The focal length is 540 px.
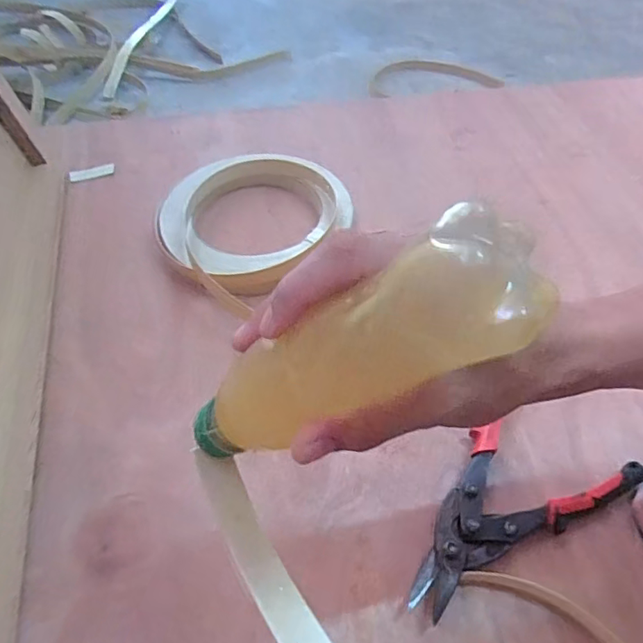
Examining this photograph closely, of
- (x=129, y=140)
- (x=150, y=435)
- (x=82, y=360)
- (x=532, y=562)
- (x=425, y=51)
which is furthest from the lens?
(x=425, y=51)

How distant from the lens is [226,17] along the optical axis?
123.8 cm

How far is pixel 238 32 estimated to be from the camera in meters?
1.215

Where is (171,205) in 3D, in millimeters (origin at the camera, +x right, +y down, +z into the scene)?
(-180, -139, 649)

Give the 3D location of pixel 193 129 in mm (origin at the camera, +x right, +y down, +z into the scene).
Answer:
(-189, -283, 797)

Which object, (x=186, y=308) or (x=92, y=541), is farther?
(x=186, y=308)

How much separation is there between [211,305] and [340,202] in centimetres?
20.4

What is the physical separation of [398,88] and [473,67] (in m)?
0.157

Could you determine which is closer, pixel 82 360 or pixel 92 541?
pixel 92 541

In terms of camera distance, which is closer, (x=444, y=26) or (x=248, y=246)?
(x=248, y=246)

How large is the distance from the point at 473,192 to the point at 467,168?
0.152 ft

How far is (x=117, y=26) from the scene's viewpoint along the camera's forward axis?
1.144 meters

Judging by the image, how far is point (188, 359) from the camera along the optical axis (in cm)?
54.2

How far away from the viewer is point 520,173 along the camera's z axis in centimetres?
72.9

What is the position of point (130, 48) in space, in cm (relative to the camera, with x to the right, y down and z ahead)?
(-37.5, -53.6, 105.9)

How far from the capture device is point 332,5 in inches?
48.82

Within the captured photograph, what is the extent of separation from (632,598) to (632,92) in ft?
2.632

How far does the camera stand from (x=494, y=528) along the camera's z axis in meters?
0.432

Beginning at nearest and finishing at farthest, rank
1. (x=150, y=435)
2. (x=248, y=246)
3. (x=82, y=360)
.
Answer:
1. (x=150, y=435)
2. (x=82, y=360)
3. (x=248, y=246)

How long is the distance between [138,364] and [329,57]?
82.0 centimetres

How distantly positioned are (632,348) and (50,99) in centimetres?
100.4

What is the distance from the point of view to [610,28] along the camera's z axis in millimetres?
1206

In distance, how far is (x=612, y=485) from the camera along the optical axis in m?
0.450
